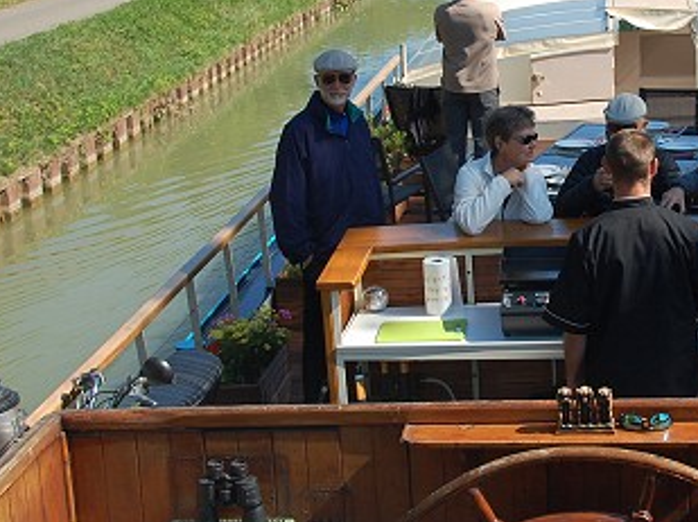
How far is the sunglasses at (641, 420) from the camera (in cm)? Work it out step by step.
Opposite edges: (617, 421), (672, 421)
Physical size ≈ 18.4 cm
Size in the image = 672 − 617 = 55 px
Focal length ≈ 1320 px
Depth = focal length × physical size ÷ size in the image = 1320 × 18.4 ÷ 55 = 441.6 cm
